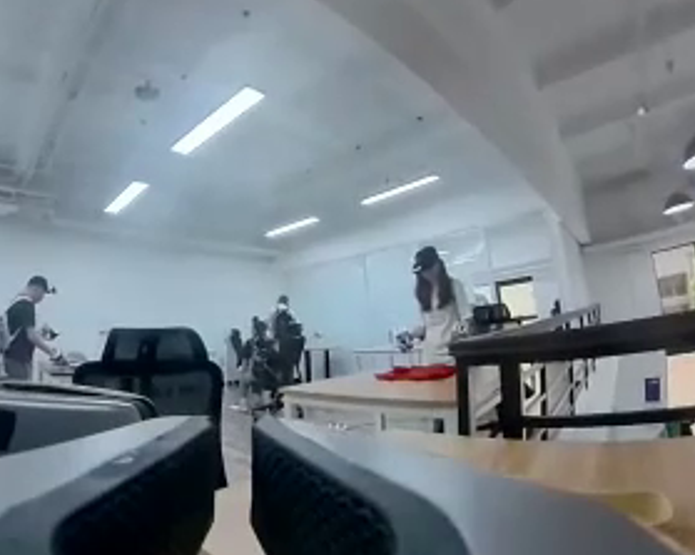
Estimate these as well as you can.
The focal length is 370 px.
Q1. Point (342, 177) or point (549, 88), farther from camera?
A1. point (342, 177)

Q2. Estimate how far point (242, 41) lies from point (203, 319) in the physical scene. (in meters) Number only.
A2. 4.74

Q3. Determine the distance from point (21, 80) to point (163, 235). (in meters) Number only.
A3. 3.77

